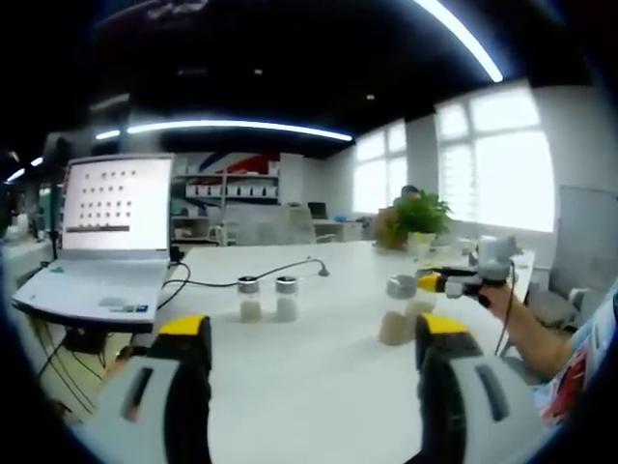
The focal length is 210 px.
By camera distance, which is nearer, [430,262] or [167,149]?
[430,262]

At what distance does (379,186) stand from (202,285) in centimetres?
372.4

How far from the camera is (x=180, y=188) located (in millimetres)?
4007

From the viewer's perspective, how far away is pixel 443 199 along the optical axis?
2403 mm

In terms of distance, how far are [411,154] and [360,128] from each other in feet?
5.548

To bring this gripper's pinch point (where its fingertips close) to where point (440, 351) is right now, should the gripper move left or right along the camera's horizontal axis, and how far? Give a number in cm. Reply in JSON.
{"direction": "right", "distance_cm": 5.6}

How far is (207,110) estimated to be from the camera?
299.1cm

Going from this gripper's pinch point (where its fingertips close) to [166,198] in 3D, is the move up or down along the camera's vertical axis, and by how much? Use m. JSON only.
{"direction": "up", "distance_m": 0.120}

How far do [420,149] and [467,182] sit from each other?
99.8 centimetres

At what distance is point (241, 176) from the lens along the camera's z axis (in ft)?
15.862

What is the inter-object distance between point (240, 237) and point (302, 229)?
90.1 centimetres

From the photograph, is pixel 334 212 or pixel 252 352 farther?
pixel 334 212

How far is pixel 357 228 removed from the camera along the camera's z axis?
347.6cm

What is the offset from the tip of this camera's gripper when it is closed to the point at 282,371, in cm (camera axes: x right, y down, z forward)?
(-4.5, 16.3, 12.1)

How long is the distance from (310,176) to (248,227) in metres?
4.291

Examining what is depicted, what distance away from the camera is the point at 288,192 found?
534.2cm

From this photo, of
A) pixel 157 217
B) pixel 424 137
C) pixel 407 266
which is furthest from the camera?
pixel 424 137

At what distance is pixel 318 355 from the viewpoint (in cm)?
29.1

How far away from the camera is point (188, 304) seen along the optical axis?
40.6 centimetres

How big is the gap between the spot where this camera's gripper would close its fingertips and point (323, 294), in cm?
44.9

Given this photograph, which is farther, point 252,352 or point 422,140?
point 422,140

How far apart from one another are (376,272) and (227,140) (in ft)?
17.754

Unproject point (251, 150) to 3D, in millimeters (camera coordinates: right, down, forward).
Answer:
(-1696, -2132, 4998)

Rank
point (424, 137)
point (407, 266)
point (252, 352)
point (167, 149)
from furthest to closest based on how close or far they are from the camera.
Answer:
point (167, 149) → point (424, 137) → point (407, 266) → point (252, 352)

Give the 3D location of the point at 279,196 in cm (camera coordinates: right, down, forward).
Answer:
(-90.4, -84.6, 517.8)

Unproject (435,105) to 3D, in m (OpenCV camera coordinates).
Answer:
(1.848, -1.883, 2.252)

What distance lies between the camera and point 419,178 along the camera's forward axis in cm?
280.0
